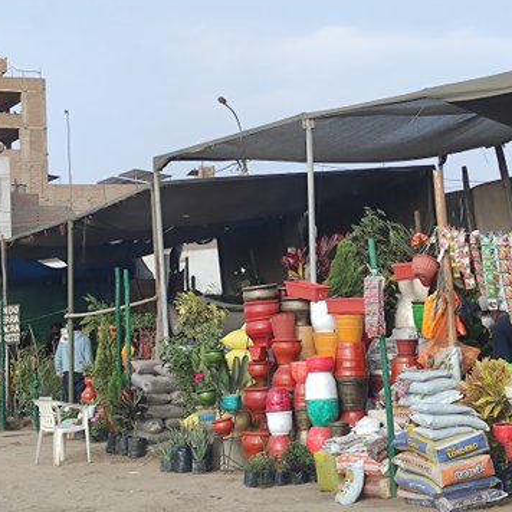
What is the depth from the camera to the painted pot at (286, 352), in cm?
1071.9
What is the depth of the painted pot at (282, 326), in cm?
1075.8
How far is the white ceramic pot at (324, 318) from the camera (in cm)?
1062.9
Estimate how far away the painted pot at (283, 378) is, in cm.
1059.4
